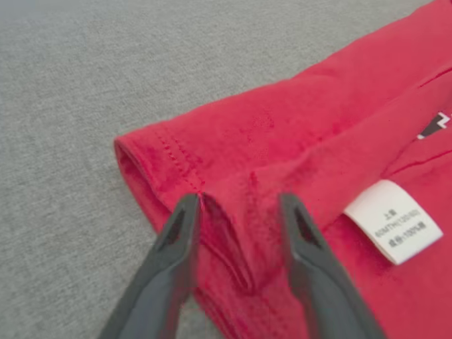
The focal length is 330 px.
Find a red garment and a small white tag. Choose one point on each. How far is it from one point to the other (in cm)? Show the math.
Red garment: at (334, 129), depth ~ 16.4 cm
Small white tag: at (384, 210), depth ~ 12.3 cm
Offset across the image ~ 3.8 cm
Depth offset = 16.4 - 12.3 = 4.1 cm
Distance = sqrt(offset across the image**2 + depth offset**2) = sqrt(3.8**2 + 4.1**2) = 5.6 cm
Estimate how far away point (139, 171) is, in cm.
13.1
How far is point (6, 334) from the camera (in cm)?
9.2
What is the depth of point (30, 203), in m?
0.119
